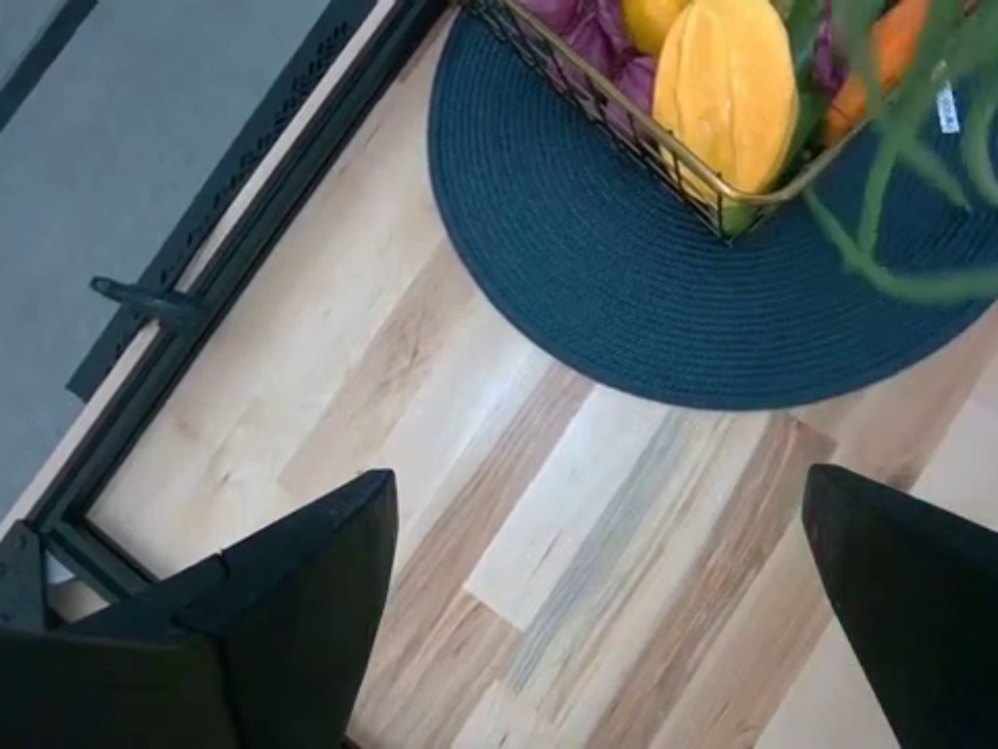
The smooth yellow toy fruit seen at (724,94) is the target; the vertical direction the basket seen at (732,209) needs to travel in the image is up.
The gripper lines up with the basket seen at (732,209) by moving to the right.
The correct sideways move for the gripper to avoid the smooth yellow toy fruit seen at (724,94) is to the left.
